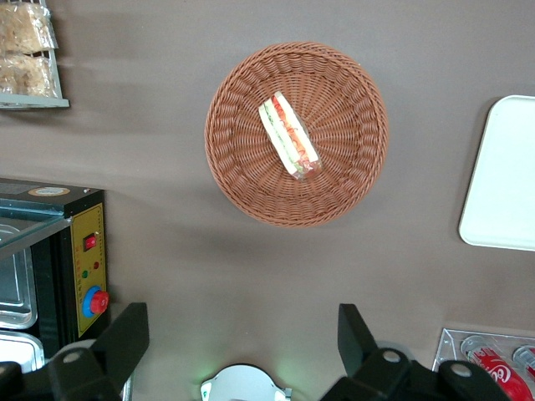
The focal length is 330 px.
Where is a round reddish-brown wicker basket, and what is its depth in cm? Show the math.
Location: (243, 192)
Edge pixels: (204, 134), (388, 134)
Span in pixels = 388 - 204 = 184 px
True span ~ 29.4 cm
Depth = focal length * true span / span in pixels = 330 * 29.4 / 184 = 52.7 cm
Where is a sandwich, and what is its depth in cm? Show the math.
Location: (290, 138)
Edge pixels: (272, 144), (304, 127)
Span in pixels = sqrt((304 - 272)**2 + (144 - 127)**2) = 36 px
True span ~ 5.3 cm
Depth = focal length * true span / span in pixels = 330 * 5.3 / 36 = 48.6 cm
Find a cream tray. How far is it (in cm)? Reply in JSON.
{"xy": [506, 175], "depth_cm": 56.9}
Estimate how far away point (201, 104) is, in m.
0.571
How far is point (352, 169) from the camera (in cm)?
56.4
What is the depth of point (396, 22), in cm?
51.9
